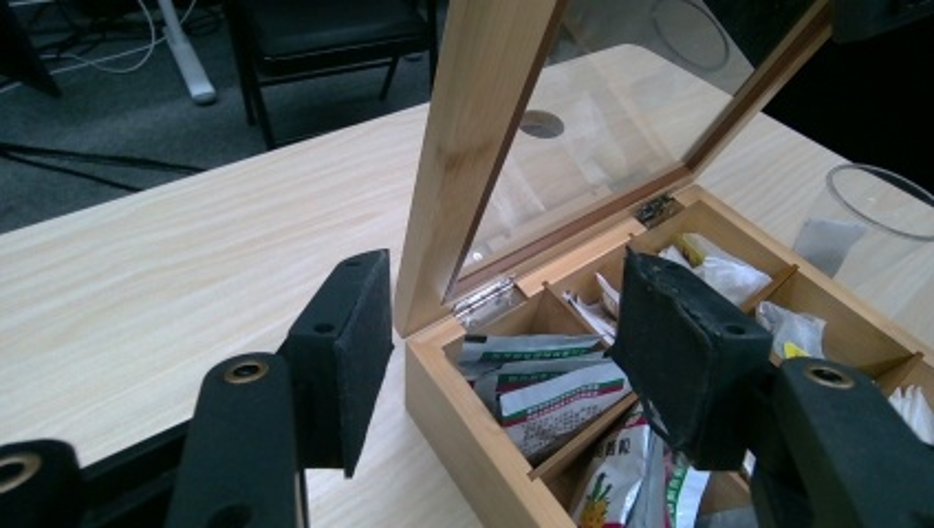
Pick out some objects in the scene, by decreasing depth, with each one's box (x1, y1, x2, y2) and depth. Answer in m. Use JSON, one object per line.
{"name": "black chair", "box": [222, 0, 438, 150], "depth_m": 0.963}
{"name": "clear glass cup", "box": [793, 163, 934, 288], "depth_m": 0.282}
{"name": "snack packet", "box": [595, 273, 621, 321], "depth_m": 0.273}
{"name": "snack packet", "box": [756, 301, 826, 359], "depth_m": 0.263}
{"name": "snack packet", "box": [474, 352, 612, 416], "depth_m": 0.217}
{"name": "snack packet", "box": [458, 334, 601, 383], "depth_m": 0.215}
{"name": "snack packet", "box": [500, 361, 632, 464], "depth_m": 0.204}
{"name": "snack packet", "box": [573, 405, 652, 528], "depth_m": 0.201}
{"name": "snack packet", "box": [665, 444, 709, 528], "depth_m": 0.197}
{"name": "snack packet", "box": [626, 431, 667, 528], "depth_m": 0.186}

